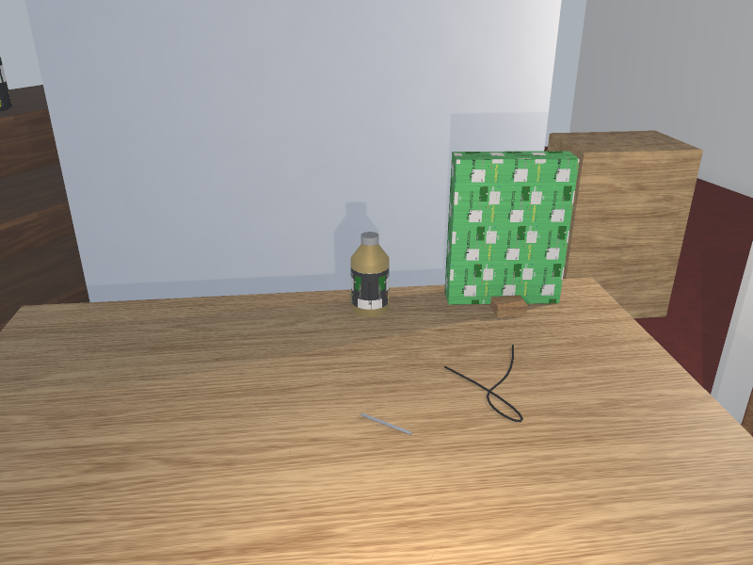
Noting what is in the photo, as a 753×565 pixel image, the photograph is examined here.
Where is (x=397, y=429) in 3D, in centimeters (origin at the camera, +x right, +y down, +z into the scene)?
(2.7, 18.7, 80.6)

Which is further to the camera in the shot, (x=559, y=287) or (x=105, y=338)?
(x=559, y=287)

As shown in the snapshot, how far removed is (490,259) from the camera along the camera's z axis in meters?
1.08

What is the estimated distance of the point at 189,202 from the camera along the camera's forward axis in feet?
4.66

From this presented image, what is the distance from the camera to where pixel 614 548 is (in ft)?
2.09

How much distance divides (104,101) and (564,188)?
935 mm

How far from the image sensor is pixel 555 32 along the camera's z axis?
1356 millimetres

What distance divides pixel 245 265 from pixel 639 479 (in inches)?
40.18

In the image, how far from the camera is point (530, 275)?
1.10 meters

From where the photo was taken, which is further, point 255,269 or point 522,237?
point 255,269

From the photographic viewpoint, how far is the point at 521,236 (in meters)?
1.07

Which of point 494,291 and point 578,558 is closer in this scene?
point 578,558

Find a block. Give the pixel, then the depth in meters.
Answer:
[508,306], 1.069 meters

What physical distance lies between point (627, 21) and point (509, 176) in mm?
4996

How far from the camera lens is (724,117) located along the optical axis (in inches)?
174.43

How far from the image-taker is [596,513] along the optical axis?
2.230ft

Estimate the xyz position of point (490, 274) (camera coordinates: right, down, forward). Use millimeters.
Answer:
(197, -14, 1095)

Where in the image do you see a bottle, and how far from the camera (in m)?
[370,278], 1.045 m

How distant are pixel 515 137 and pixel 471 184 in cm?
48.1
